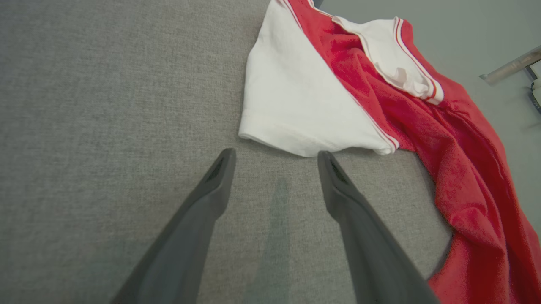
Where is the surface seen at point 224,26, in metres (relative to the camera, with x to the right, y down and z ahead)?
(-0.038, -0.100, 0.173)

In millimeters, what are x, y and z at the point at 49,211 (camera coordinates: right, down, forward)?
(-99, 30, 87)

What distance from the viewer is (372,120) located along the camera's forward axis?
6.42 inches

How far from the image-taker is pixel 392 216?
162 millimetres

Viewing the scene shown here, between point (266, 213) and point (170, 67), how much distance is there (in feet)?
0.375

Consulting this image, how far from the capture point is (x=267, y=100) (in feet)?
0.481

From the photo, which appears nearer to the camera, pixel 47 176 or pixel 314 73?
pixel 47 176

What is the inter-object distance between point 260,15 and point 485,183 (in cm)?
27.5

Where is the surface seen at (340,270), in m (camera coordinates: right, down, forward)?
(0.046, 0.081, 0.130)

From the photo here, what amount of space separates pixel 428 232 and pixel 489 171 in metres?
0.093

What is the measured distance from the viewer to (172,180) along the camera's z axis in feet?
0.366

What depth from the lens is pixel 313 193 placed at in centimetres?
14.2

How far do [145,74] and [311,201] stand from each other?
5.33 inches

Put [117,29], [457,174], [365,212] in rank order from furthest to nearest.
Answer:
[457,174] > [117,29] > [365,212]

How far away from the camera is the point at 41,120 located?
0.322ft

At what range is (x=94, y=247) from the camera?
8.9cm

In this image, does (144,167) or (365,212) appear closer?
(365,212)

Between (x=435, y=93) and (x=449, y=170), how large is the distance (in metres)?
0.082

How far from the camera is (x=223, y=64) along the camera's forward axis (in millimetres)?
155

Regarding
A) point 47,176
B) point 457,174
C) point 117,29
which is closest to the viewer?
point 47,176

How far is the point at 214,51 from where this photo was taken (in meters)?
0.157

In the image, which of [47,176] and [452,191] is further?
[452,191]

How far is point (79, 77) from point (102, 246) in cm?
9.4
